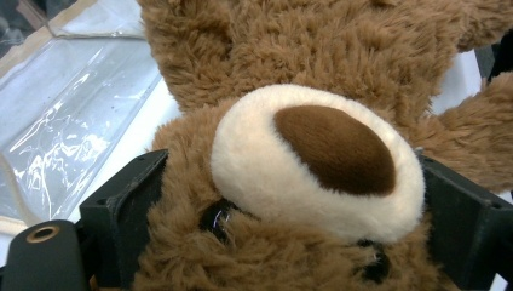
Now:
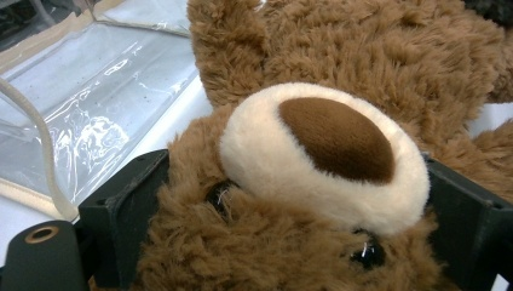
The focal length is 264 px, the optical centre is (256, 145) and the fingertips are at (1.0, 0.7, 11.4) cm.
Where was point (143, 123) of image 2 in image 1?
[113, 133]
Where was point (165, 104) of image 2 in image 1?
[133, 112]
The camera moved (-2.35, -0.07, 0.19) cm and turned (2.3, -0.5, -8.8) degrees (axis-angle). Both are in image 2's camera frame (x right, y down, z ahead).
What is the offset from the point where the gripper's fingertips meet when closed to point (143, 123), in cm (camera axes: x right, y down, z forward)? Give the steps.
Match in image 1: (113, 133)
Lens distortion: small
Corrected for the turn = (113, 133) rotated by (-2.3, 0.5, 8.8) degrees = (119, 122)
Disparity in x = 119 − 143 = -24 px
Pixels from centre = 119 − 256 = -137 px
Depth = (focal length × move right − pixels from centre × move ahead) ÷ disparity = (264 × (-2.35) − (-137) × 0.19) ÷ (-24) = (-620.4 − (-26.03)) ÷ (-24) = -594.37 ÷ (-24) = 24.8 cm
Right of the camera = (x − centre x) × depth ÷ focal length = (143 − 256) × 24.8 ÷ 264 = -10.6 cm
Down from the camera = (y − centre y) × depth ÷ focal length = (123 − 145) × 24.8 ÷ 264 = -2.1 cm
Offset = (right, down, depth) − fingertips = (-10.6, -2.1, 24.8) − (1.0, 0.7, 11.4) = (-11.6, -2.8, 13.4) cm
Between the fingers? no
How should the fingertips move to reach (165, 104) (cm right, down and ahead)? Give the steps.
Match in image 1: (133, 112)
Lens distortion: small
Corrected for the turn = (133, 112) rotated by (-2.3, 0.5, 8.8) degrees = (142, 105)
Disparity in x = 142 − 165 = -23 px
Pixels from centre = 142 − 256 = -114 px
Depth = (focal length × move right − pixels from centre × move ahead) ÷ disparity = (264 × (-2.35) − (-114) × 0.19) ÷ (-23) = (-620.4 − (-21.66)) ÷ (-23) = -598.74 ÷ (-23) = 26.0 cm
Right of the camera = (x − centre x) × depth ÷ focal length = (165 − 256) × 26.0 ÷ 264 = -9.0 cm
Down from the camera = (y − centre y) × depth ÷ focal length = (104 − 145) × 26.0 ÷ 264 = -4.0 cm
Offset = (right, down, depth) − fingertips = (-9.0, -4.0, 26.0) − (1.0, 0.7, 11.4) = (-10.0, -4.7, 14.6) cm
Between the fingers? no
